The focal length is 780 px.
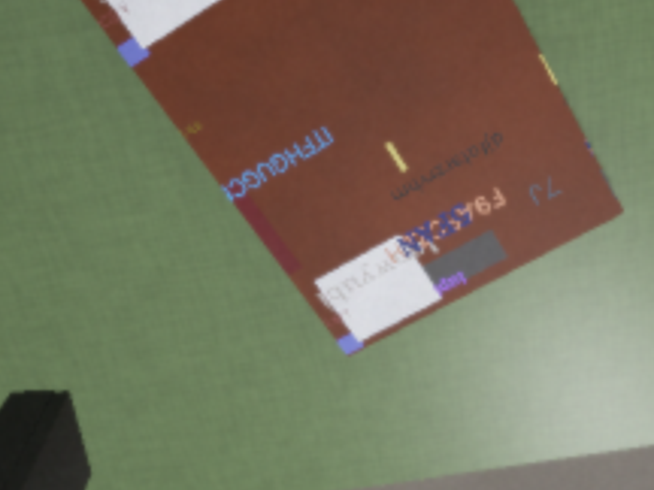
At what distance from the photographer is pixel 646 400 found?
36.7cm

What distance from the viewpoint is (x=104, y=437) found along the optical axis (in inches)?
15.31

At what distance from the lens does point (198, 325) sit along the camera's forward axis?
35.8cm

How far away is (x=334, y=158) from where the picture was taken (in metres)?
0.307

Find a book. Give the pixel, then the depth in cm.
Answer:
[349, 58], 28.9 cm
